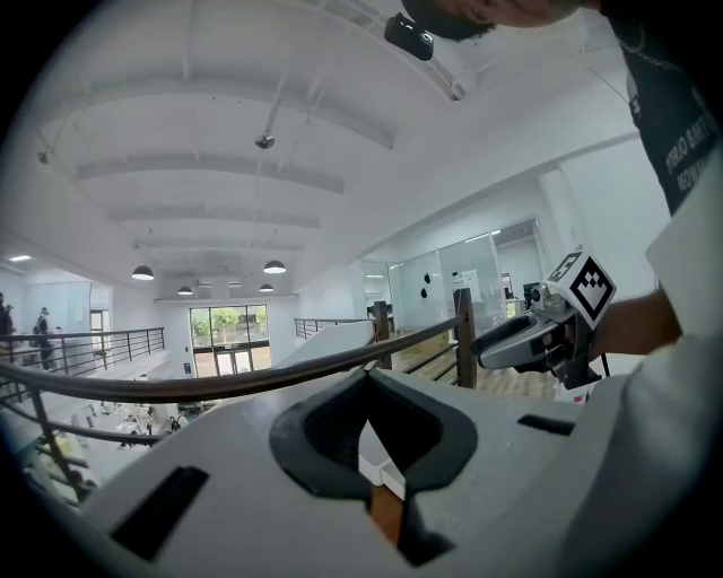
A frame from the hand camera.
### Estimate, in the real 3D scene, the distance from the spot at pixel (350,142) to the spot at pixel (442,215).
1.99 m

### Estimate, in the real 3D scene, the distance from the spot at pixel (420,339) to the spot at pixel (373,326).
1.83 m

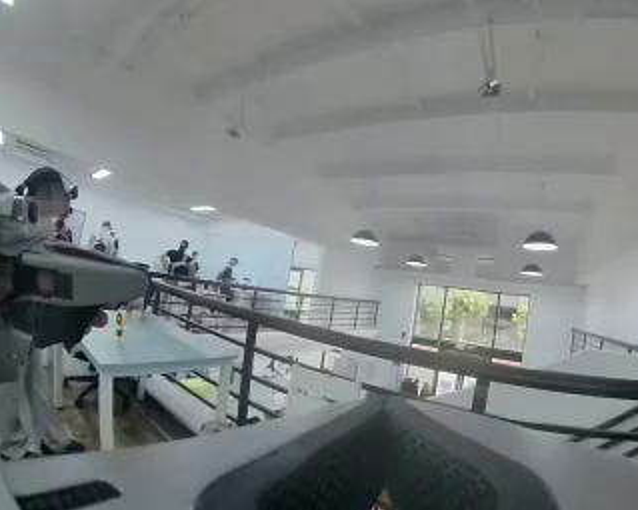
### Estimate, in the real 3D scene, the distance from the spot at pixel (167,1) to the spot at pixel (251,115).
2.66 m

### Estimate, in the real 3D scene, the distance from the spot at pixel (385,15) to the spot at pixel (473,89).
1.52 m

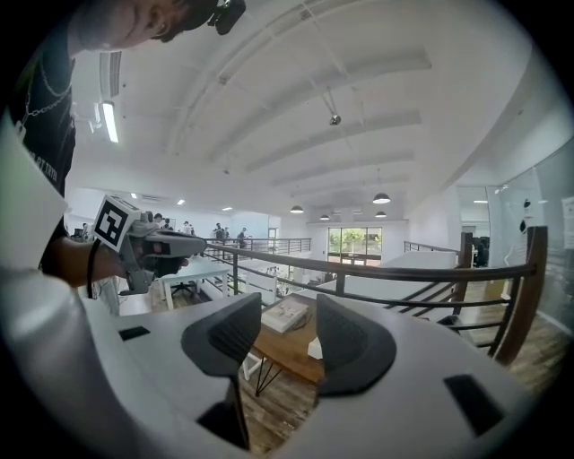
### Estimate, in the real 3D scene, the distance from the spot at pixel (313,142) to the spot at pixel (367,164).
2.03 m

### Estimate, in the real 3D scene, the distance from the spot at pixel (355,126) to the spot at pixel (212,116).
3.43 m

